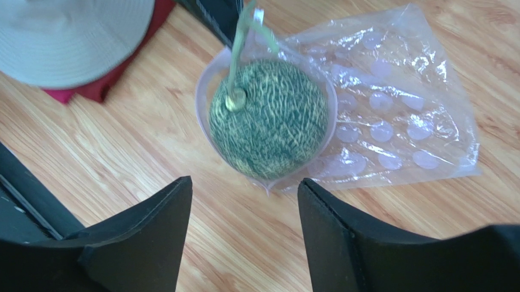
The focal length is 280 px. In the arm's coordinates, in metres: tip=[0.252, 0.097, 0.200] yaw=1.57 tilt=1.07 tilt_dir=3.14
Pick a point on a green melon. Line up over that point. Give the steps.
Green melon: at (267, 135)
Where the gripper would land: (245, 196)
Gap right in the picture ≈ 0.020 m
Gap up in the picture ≈ 0.048 m
Picture right, in the arm's axes = (cos(yaw), sin(yaw)) = (cos(1.57), sin(1.57)) = (0.001, 1.000)
Picture up, in the arm's axes = (-sin(yaw), cos(yaw)) = (-1.000, 0.001)
Move = gap right × picture right + gap up × picture up = 0.020 × (0.001, 1.000) + 0.048 × (-1.000, 0.001) = (-0.048, 0.020) m
Target = tip + move = (0.252, 0.097) + (-0.048, 0.020) = (0.204, 0.117) m
Distance to move = √((-0.048)² + 0.020²) = 0.052 m
Lined up before the move (within 0.02 m)? 0.052 ≥ 0.02, so no
